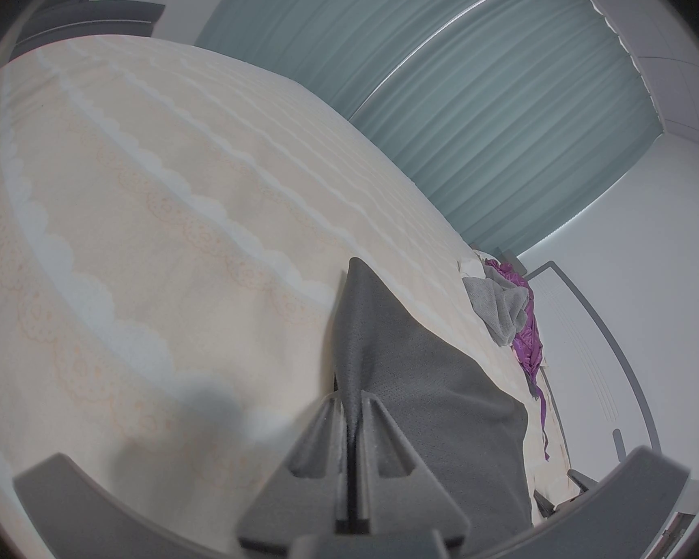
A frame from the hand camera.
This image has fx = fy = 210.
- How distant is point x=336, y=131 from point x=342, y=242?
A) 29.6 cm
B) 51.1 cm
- B
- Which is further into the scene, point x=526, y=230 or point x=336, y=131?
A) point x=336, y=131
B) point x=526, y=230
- B
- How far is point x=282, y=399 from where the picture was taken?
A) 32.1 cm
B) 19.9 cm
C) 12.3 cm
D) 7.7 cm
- D
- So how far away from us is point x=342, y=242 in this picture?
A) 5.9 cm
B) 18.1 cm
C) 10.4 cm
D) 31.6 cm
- B
